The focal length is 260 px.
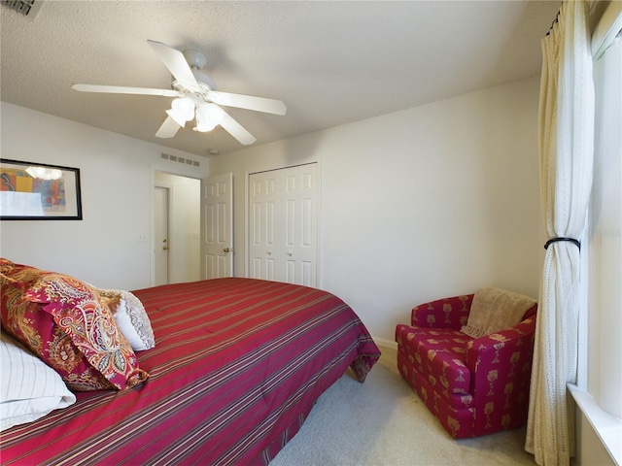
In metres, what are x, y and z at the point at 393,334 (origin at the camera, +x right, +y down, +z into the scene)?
(0.88, 1.09, 2.75)

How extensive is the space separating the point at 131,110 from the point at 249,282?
2134mm

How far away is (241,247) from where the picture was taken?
155 inches

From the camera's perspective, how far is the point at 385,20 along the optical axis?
1.52m

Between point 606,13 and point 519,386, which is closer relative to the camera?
point 606,13

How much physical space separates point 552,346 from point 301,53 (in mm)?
2289

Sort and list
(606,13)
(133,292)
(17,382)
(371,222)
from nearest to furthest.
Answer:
(17,382) < (606,13) < (133,292) < (371,222)

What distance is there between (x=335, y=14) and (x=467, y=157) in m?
1.67

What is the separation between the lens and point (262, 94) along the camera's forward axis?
2312 mm

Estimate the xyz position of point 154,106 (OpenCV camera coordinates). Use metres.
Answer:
(-1.55, -1.26, 2.55)

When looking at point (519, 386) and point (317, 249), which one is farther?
point (317, 249)

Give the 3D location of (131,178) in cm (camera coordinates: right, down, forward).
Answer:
(-234, -72, 335)

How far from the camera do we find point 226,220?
155 inches

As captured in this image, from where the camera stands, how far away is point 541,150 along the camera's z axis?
56.7 inches

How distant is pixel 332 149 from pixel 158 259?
380cm

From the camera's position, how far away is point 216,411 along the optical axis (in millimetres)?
961

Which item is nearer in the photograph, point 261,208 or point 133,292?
point 133,292

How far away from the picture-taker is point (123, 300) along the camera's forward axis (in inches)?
41.6

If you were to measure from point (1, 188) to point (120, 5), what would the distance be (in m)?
2.27

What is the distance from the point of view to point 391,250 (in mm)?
2756

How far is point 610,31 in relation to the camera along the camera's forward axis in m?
1.11

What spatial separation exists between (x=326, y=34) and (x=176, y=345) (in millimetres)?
1947

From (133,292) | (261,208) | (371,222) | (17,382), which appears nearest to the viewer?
(17,382)
